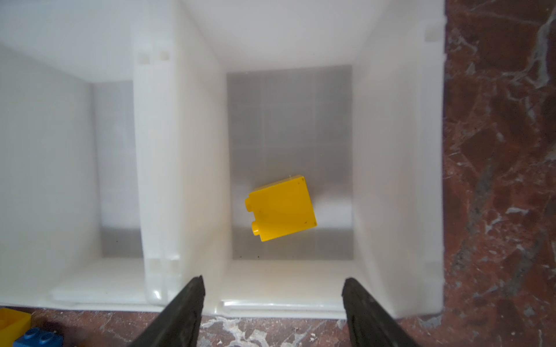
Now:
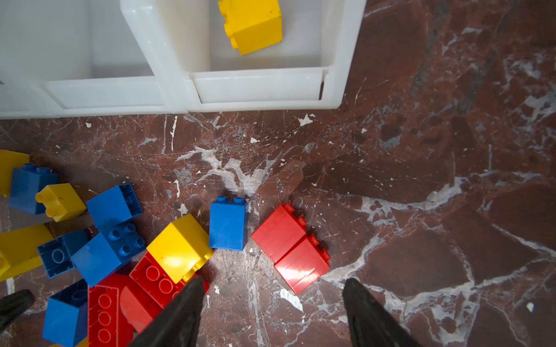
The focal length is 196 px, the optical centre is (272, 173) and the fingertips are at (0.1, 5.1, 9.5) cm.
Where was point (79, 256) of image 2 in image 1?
out of view
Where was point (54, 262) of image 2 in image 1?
out of view
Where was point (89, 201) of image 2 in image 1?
out of view
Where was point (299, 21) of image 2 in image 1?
[328, 194]
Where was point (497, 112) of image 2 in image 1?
[546, 297]
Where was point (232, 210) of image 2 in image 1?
out of view
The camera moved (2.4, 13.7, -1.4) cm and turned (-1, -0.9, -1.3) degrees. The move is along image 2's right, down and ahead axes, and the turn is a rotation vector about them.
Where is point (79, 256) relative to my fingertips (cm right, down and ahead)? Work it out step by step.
Same point in image 1: out of view, so can't triangulate
Estimated depth ≈ 17.5 cm
Right of the camera ≈ -17.3 cm
Down from the camera ≈ 7.0 cm
Offset = (right, down, depth) − fingertips = (-17.3, 7.0, 17.5) − (0.1, 5.1, 9.5) = (-17.4, 1.9, 8.0) cm
Would closing now pinch that exact spot? no
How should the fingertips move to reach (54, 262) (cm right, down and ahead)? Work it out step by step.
Same point in image 1: out of view, so can't triangulate
Estimated depth ≈ 19.5 cm
Right of the camera ≈ -21.8 cm
Down from the camera ≈ 8.3 cm
Offset = (right, down, depth) − fingertips = (-21.8, 8.3, 19.5) − (0.1, 5.1, 9.5) = (-21.9, 3.2, 10.0) cm
Would closing now pinch that exact spot? no
